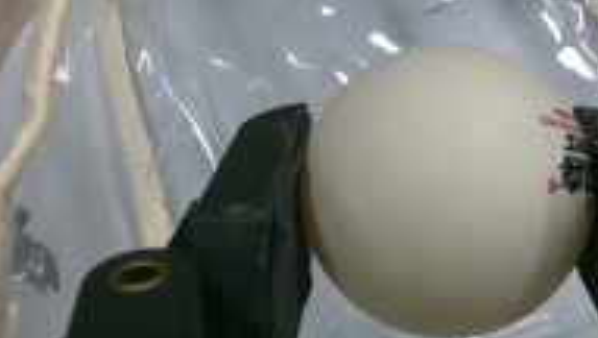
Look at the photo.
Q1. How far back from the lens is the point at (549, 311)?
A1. The camera is 281 millimetres from the point at (549, 311).

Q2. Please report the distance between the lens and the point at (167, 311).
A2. It's about 66 millimetres away.

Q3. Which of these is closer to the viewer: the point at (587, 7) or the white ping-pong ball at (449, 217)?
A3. The closer one is the white ping-pong ball at (449, 217).

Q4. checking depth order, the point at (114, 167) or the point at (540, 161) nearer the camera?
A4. The point at (540, 161) is closer to the camera.

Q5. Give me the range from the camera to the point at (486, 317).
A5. I'd estimate 83 millimetres.

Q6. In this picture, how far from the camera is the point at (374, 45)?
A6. About 323 millimetres from the camera.

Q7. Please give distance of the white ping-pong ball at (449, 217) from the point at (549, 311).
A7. Roughly 225 millimetres in a straight line.

